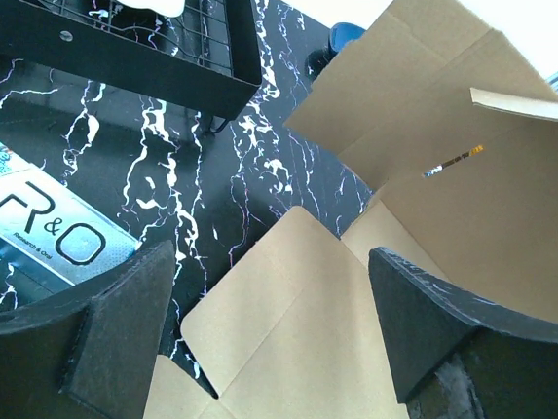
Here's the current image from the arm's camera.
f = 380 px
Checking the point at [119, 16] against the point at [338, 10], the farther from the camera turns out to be the point at [338, 10].
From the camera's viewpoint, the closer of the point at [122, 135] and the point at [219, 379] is the point at [219, 379].
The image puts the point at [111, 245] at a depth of 23.8 centimeters.
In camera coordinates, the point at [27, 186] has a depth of 22.5 centimeters.
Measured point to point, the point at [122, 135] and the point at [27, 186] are 10.8 centimeters apart.
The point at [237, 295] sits 31.1 centimeters from the camera.
